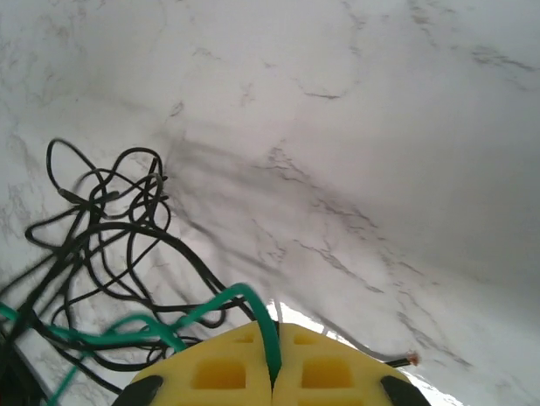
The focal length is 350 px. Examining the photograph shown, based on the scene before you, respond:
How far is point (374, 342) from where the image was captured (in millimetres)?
144

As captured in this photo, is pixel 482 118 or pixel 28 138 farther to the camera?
pixel 28 138

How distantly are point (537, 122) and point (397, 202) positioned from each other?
0.053 metres

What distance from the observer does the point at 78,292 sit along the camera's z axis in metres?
0.289

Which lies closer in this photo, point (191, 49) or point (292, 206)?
point (292, 206)

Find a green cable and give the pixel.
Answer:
[261, 311]

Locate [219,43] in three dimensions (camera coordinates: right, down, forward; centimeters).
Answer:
(-2.9, -9.3, 20.2)

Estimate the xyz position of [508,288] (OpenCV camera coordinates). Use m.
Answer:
(0.083, 0.030, 0.118)

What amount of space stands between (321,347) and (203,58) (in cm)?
18.8

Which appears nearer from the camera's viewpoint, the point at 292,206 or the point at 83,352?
the point at 292,206

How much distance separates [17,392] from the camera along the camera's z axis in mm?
353

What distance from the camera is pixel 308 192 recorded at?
0.541 feet

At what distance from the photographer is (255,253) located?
182 millimetres

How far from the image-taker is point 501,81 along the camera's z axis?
0.121 metres

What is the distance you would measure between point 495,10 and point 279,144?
3.95 inches

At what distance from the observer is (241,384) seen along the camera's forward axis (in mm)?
70

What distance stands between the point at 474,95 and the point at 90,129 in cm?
27.5

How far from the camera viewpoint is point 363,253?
14.8 centimetres

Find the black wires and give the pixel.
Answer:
[106,231]
